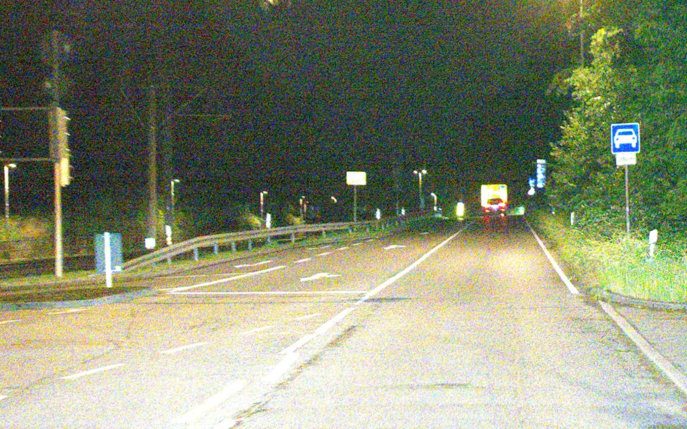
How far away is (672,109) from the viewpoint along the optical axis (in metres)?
38.1

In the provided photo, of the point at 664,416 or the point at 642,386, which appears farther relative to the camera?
the point at 642,386

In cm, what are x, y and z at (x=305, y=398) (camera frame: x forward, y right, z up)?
(1501, -32, -154)

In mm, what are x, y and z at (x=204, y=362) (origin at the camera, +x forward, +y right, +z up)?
(18245, -1419, -1507)

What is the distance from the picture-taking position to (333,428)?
42.3 feet

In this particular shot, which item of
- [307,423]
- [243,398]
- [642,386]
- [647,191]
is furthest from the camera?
[647,191]

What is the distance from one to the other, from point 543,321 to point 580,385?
28.7 ft

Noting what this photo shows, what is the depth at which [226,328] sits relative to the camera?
23542 millimetres

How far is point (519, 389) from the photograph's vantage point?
15.6 meters

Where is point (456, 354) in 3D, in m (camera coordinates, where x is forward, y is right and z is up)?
(19.16, 1.22, -1.51)

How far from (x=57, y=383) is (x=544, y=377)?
453 cm

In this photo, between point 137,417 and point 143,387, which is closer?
point 137,417

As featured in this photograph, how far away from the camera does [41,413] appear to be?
13.6 meters

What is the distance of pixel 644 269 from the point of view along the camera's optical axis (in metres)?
28.6

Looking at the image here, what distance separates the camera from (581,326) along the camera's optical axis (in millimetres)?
23525

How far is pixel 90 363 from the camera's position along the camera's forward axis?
18067 mm

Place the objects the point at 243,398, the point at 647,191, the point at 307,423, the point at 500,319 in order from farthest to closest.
the point at 647,191 > the point at 500,319 > the point at 243,398 > the point at 307,423

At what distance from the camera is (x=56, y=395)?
14969 mm

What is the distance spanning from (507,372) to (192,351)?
4.13 meters

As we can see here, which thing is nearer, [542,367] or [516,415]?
[516,415]

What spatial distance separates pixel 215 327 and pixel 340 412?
9.82 metres

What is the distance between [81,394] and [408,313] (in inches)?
489

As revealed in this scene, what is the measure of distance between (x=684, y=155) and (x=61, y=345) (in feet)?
60.6
